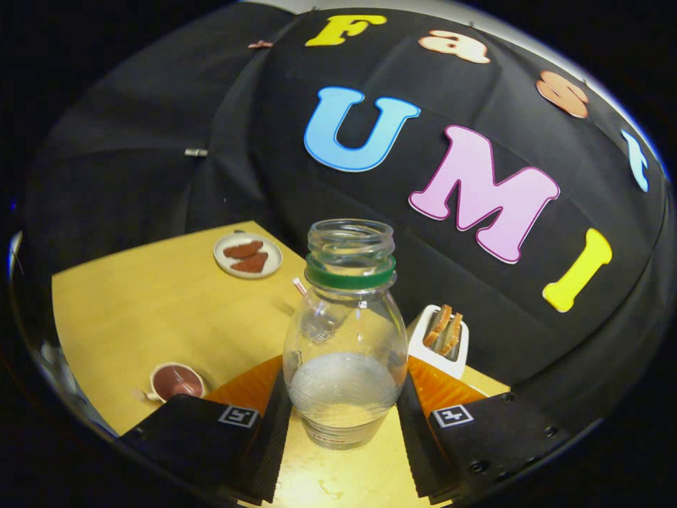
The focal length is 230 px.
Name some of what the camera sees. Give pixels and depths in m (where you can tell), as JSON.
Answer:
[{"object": "cup", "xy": [175, 381], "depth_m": 0.227}, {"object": "bottle", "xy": [345, 339], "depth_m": 0.089}, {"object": "green ring", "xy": [350, 274]}, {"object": "white holder", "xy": [440, 342], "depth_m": 0.349}, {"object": "yellow worktop", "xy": [171, 318], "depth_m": 0.368}, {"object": "small square marker", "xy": [238, 415], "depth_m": 0.063}]

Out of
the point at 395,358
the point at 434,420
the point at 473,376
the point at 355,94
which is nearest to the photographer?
the point at 434,420

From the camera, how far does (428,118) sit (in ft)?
1.53

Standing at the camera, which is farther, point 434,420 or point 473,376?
point 473,376

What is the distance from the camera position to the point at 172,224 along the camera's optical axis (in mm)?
926

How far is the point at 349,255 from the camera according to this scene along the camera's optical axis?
8.4cm

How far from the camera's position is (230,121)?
782mm

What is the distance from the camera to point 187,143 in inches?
29.63

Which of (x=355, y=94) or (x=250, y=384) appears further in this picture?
(x=355, y=94)

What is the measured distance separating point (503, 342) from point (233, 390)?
752mm

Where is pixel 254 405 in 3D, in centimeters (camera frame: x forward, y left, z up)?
(7.7, 3.9, -7.7)

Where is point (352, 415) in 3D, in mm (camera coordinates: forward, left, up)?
(88, -6, -92)

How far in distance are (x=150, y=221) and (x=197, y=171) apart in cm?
34.9

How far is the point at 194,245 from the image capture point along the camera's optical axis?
0.65m

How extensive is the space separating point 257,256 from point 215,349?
0.36 m

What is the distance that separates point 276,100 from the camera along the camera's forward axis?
0.64 meters

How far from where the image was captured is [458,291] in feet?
1.85

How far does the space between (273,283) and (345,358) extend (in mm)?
554
